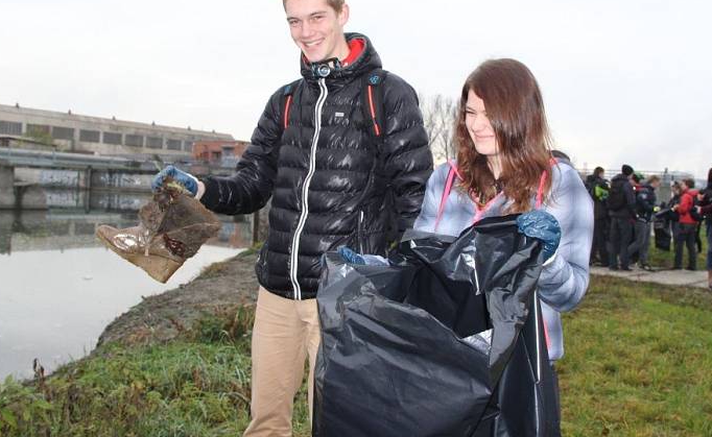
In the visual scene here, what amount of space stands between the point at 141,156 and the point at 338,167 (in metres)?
59.4

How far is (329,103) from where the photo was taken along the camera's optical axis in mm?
2597

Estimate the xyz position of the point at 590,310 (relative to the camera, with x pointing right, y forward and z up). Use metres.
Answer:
(2.57, 7.38, -1.01)

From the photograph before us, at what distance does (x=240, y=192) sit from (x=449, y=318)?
1.34 meters

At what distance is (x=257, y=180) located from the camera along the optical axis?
2933 mm

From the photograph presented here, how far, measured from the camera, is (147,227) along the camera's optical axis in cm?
278

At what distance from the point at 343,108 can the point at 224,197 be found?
65cm

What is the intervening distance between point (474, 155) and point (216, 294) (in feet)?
23.0

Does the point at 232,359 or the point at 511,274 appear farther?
the point at 232,359

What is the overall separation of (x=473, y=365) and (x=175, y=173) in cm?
161

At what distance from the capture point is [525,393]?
1.59 metres

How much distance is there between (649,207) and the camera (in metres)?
10.8

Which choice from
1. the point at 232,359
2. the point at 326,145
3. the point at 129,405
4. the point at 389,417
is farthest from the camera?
the point at 232,359

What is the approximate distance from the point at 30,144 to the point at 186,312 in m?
62.8

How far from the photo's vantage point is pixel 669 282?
9502 millimetres

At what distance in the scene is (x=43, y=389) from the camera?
11.7 ft

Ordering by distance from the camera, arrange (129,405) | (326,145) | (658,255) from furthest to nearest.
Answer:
(658,255) > (129,405) > (326,145)

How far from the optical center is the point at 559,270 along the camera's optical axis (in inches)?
67.5

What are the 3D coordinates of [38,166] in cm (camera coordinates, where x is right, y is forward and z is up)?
(-1622, 3399, 267)

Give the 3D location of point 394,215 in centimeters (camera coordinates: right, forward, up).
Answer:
(15, 267, 1)

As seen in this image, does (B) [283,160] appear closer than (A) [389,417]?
No

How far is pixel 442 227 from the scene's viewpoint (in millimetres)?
2116

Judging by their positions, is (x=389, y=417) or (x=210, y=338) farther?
(x=210, y=338)
